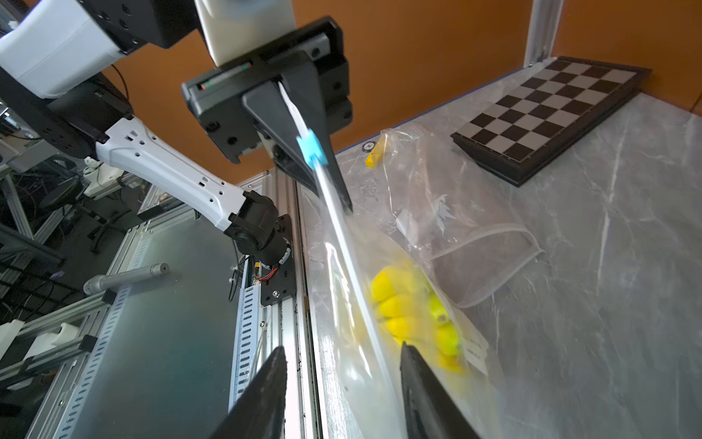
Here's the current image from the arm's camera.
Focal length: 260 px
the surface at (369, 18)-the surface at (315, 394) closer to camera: The surface at (315, 394)
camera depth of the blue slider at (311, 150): 13.4 cm
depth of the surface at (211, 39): 13.0 cm
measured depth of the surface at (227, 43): 13.6 cm
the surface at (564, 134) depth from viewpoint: 45.4 cm
